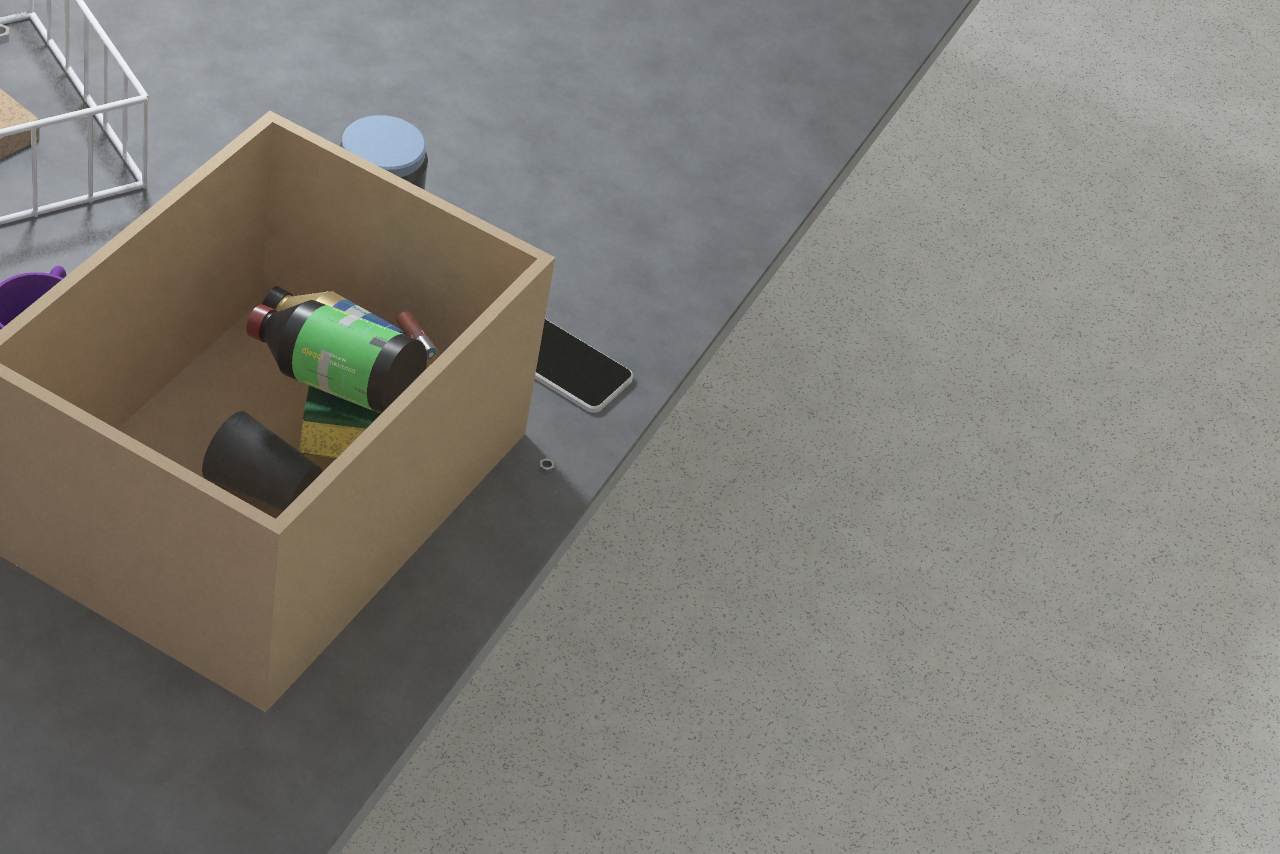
For the cup near <257, 462> versus the spot at pixel <834, 422>, closer to the camera is the cup near <257, 462>.
The distance from the camera to the spot at pixel <177, 579> is 2.02 m.
Seen from the camera, the battery near <416, 332> lies at a depth of 2.20 m.
Along the camera's viewing axis, the bottle near <339, 352> is 2.12 m out.
The depth at the spot at pixel <146, 234> is 2.14 m.
From the bottle near <339, 352> to the cup near <257, 462> it is 0.13 m.
Comparing the spot at pixel <479, 710> with the spot at pixel <213, 442>, the object at greater depth is the spot at pixel <479, 710>.
Measured from the camera, the spot at pixel <240, 105> is 2.60 m away.
